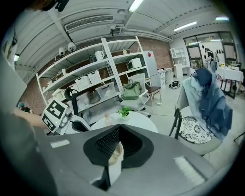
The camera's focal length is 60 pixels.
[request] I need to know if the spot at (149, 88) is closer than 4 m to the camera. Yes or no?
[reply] yes
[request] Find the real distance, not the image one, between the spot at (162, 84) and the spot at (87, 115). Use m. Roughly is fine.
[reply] Around 2.76 m, point to point.
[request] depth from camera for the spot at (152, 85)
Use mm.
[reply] Roughly 1787 mm from the viewpoint.
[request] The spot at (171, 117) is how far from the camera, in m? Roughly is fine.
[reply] Around 0.87 m.
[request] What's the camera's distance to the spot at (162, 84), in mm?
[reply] It's 2005 mm away.
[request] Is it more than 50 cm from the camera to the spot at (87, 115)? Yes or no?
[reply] yes
